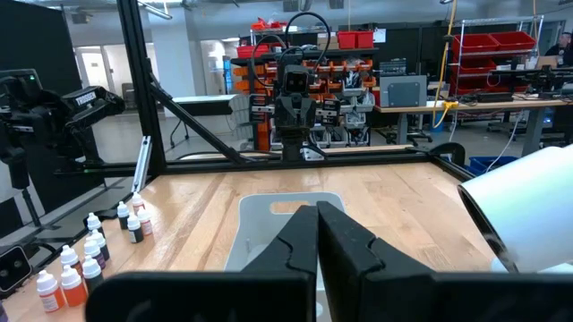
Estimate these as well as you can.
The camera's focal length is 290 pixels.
Checking the spot at pixel [385, 88] against the spot at pixel [104, 194], the one with less depth is the spot at pixel [385, 88].
Seen from the camera, the spot at pixel [517, 78] lies at a depth of 3.49 m.
The spot at pixel [470, 150] lies at a distance from the spot at pixel [104, 194] of about 3.79 m.
Of the spot at pixel [470, 150] and the spot at pixel [373, 93], the one nearer the lens is the spot at pixel [373, 93].
